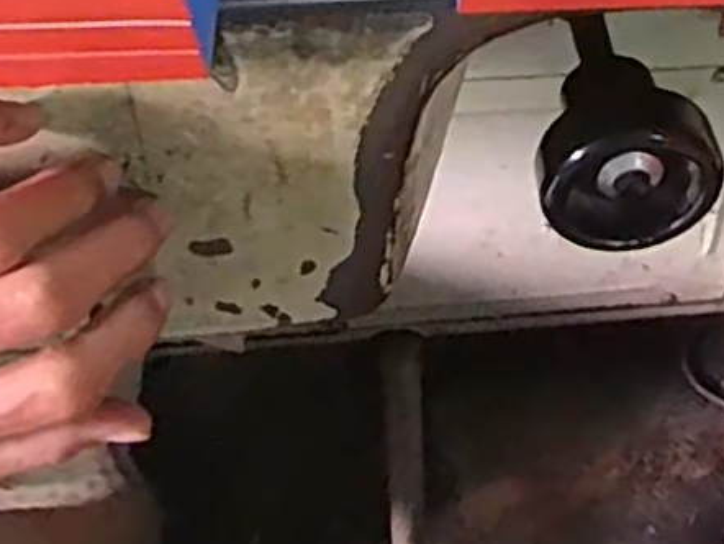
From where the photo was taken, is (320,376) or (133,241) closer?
(133,241)

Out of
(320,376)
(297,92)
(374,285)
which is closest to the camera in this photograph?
(297,92)

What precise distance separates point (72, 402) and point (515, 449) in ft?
3.008

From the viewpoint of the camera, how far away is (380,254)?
1.148ft

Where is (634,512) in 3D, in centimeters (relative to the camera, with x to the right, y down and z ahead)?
(29.8, 26.0, 110.5)

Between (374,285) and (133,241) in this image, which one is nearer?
(133,241)

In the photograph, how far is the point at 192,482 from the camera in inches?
44.57

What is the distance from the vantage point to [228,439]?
113.5 cm

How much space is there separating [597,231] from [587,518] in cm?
80.6

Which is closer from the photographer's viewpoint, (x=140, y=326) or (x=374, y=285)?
(x=140, y=326)

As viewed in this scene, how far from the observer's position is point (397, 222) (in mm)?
349

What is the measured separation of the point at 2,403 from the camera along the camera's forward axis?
0.288 meters

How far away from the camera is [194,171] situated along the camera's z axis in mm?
328

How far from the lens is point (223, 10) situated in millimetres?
297

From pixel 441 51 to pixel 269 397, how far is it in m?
0.857

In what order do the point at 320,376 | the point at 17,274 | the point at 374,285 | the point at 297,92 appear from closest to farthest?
1. the point at 17,274
2. the point at 297,92
3. the point at 374,285
4. the point at 320,376

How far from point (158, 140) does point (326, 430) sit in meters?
0.827

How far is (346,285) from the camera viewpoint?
0.353 m

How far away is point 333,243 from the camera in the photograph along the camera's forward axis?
0.342 metres

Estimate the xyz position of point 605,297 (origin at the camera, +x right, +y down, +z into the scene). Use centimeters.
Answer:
(26.9, 2.9, 110.4)

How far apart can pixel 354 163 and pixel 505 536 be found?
870 mm

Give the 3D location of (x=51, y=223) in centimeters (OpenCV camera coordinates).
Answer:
(-8.2, -1.4, 29.0)

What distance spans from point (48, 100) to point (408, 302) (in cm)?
80.1
